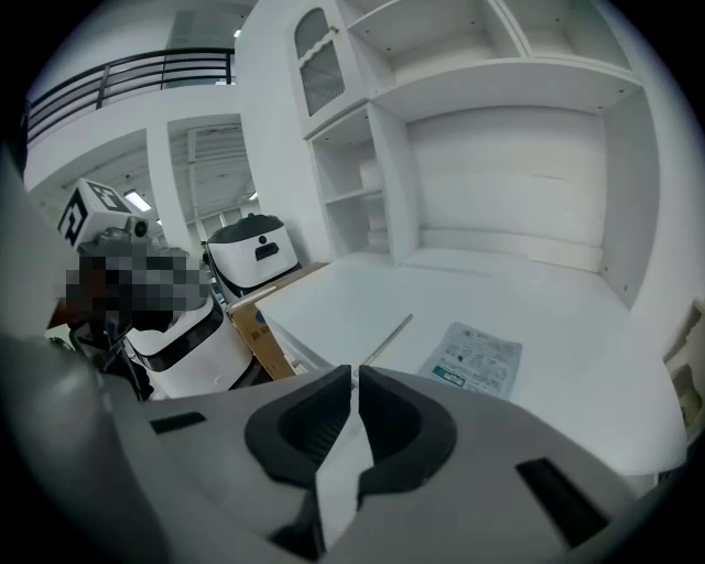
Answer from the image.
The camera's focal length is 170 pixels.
**How far into the scene is pixel (357, 261), counting from the camera? Round it.**
Somewhere near 64 cm.

**How far back from the lens is pixel (412, 359)? Round it.**
22 cm from the camera.

**Please verify whether the lens is less than 40 cm from pixel (209, 314). Answer yes or no.**
no

**How far is pixel (391, 181) from me, looking through this camera? Round it.**
Pixel (391, 181) sits about 44 cm away.

**Tell me the distance from the viewpoint to pixel (461, 158). Round it.**
Around 42 cm.

**How much more distant than pixel (260, 400) is pixel (308, 176)? Round it.**
Depth difference is 86 cm.

**Could you work out the distance between pixel (260, 400) and pixel (209, 314)? Round it.**
I get 102 cm.

**What distance is there between pixel (412, 359) and pixel (461, 158)? Round it.**
It comes to 63 cm.

